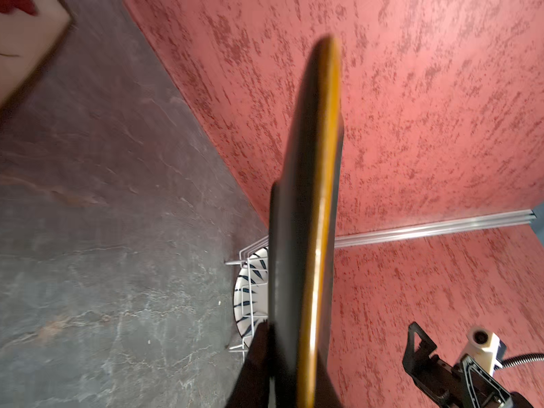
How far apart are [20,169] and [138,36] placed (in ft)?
0.793

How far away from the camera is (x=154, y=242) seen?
0.999ft

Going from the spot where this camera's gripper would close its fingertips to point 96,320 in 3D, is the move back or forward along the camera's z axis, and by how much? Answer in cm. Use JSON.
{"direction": "forward", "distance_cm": 12.7}

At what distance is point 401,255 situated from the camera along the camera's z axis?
0.866 metres

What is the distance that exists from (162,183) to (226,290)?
24.4 cm

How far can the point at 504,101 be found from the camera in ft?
1.383

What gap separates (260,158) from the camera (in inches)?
22.46

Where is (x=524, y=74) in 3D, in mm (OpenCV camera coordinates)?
(446, -213, 380)

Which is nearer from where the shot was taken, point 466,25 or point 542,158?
point 466,25

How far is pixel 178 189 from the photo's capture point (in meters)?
0.367

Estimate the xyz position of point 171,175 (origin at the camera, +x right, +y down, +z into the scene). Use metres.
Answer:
(-0.150, -0.040, 0.353)

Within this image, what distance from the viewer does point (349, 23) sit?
336mm

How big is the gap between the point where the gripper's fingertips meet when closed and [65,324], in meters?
0.206

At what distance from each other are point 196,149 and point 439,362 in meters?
0.552

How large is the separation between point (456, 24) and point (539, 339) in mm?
871

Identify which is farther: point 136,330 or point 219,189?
point 219,189

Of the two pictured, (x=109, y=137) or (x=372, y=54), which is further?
(x=372, y=54)

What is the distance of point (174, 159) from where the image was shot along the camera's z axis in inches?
14.47

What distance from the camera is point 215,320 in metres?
0.413

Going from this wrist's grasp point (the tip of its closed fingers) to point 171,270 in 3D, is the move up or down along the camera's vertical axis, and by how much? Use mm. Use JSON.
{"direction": "down", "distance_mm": 35}

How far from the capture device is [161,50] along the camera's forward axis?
0.376 m

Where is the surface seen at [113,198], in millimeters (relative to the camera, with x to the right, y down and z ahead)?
(-170, -6, 256)

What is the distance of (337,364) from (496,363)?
1.674ft

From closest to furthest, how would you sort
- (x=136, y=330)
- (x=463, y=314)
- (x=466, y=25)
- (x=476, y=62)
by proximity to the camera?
(x=136, y=330) → (x=466, y=25) → (x=476, y=62) → (x=463, y=314)

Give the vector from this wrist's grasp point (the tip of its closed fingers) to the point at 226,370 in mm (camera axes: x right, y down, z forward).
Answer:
(-86, 235, 333)

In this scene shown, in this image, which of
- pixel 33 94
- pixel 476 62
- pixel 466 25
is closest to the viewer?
pixel 33 94

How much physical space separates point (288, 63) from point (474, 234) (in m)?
0.918
